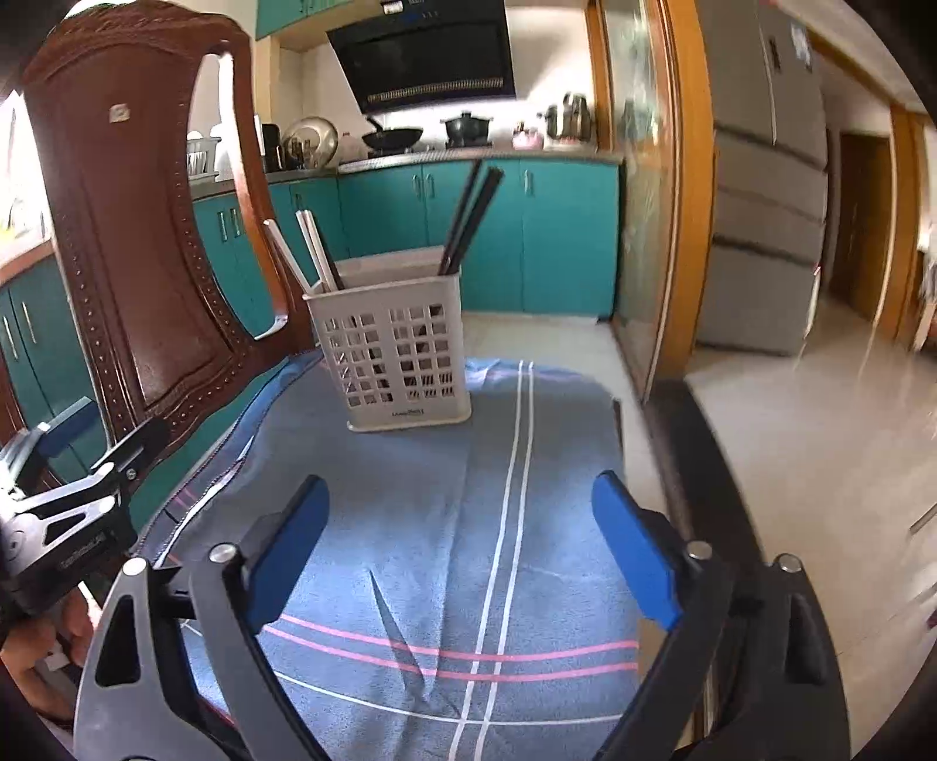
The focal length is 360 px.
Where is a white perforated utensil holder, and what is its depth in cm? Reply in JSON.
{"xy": [388, 334], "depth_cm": 31.4}
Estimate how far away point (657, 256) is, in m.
0.927
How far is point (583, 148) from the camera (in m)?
1.248
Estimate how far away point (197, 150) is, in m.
0.712
